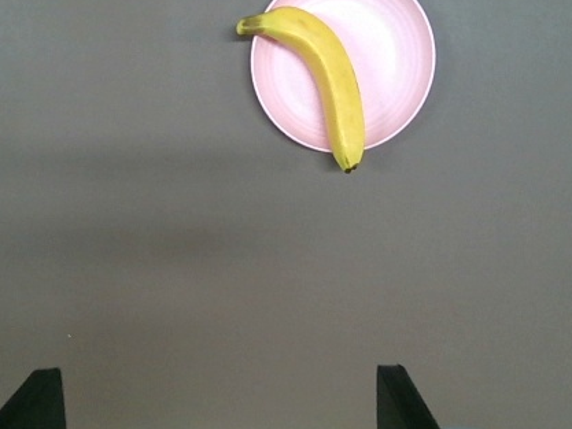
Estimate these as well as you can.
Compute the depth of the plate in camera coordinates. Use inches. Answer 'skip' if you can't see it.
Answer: about 22.5 in
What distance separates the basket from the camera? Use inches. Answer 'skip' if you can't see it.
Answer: skip
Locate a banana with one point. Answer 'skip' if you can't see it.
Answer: x=321, y=80
